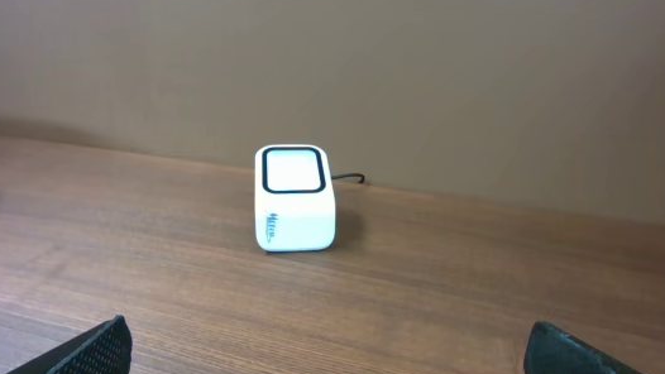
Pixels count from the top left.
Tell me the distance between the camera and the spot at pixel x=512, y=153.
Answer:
approximately 56.7 cm
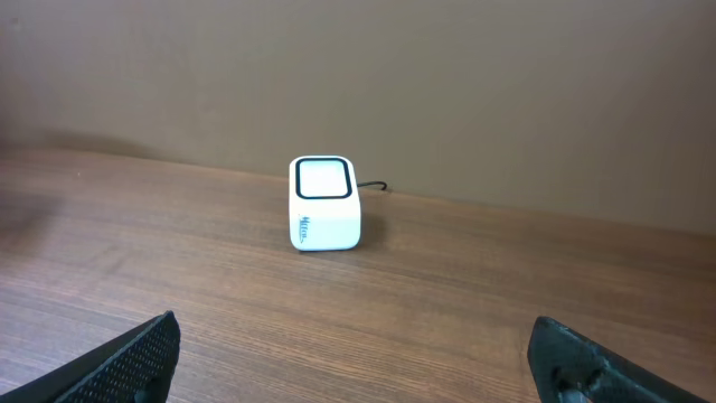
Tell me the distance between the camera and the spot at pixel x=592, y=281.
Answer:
approximately 42.3 cm
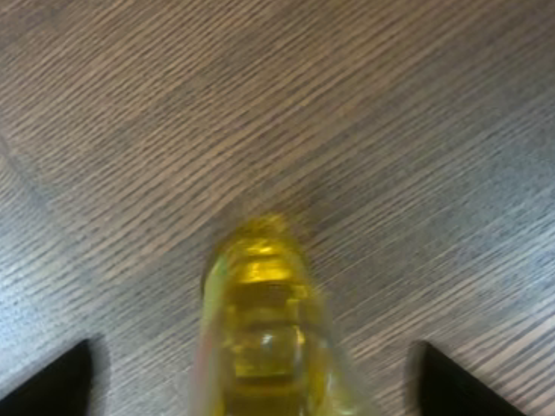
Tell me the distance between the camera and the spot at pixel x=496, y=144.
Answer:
approximately 20.1 cm
